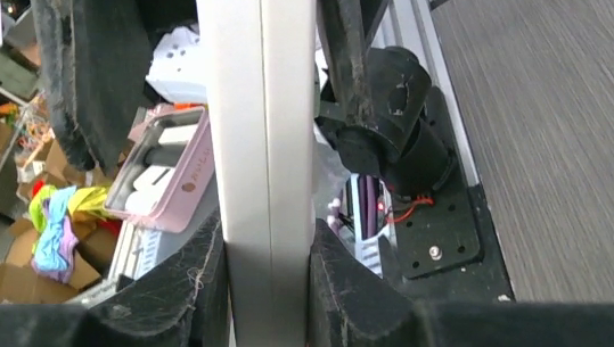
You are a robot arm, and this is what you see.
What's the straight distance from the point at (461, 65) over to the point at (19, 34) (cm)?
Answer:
60.7 centimeters
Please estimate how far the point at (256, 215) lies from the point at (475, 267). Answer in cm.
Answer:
32.1 centimeters
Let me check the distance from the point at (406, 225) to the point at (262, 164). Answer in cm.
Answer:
35.6 centimeters
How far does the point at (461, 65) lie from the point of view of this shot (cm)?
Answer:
51.4 centimeters
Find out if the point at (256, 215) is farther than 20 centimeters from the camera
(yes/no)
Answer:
no
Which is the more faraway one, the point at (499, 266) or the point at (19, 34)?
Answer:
the point at (19, 34)
